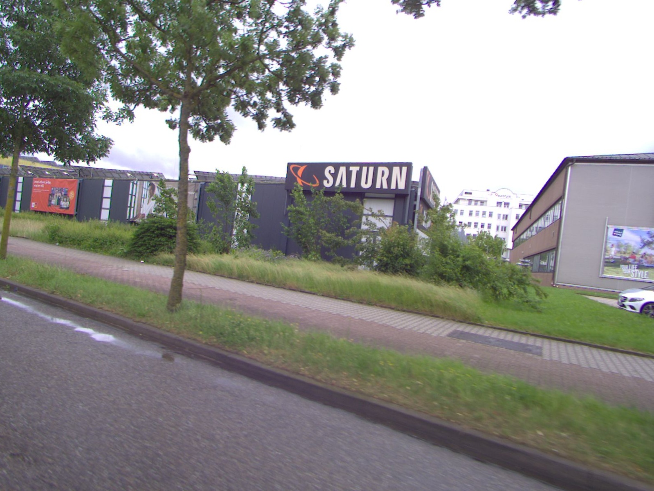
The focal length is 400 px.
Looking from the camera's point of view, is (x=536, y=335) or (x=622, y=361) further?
(x=536, y=335)

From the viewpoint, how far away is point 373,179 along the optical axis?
23.0 meters

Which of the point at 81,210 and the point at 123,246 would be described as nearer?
the point at 123,246

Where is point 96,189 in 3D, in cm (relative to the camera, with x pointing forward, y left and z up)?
(3599, 2115, 495)

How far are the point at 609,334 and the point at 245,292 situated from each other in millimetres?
8912

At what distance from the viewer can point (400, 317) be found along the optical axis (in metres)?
9.97

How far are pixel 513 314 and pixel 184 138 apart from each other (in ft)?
31.5

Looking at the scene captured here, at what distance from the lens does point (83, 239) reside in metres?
18.7

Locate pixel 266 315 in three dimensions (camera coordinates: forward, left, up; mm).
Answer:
(8168, 1254, -1385)

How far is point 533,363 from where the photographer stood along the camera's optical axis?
695 cm

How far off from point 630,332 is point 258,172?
2845cm

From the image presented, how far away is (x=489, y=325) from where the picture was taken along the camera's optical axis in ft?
32.8

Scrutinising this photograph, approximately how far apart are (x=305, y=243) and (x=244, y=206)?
435cm

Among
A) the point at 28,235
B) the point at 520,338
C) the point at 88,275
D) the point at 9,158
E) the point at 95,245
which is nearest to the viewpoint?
the point at 520,338

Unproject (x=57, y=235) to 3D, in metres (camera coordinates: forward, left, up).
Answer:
(19.63, 13.62, 0.50)

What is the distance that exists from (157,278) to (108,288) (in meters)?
3.75

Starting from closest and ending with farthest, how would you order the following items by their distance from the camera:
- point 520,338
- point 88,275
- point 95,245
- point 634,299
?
point 520,338 < point 88,275 < point 634,299 < point 95,245

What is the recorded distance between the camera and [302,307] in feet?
32.0

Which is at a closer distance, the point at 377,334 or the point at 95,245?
the point at 377,334

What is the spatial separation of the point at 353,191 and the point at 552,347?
1638 cm

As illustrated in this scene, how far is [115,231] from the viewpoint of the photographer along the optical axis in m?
18.2

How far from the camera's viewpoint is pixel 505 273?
16.3m

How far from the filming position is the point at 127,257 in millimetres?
16615
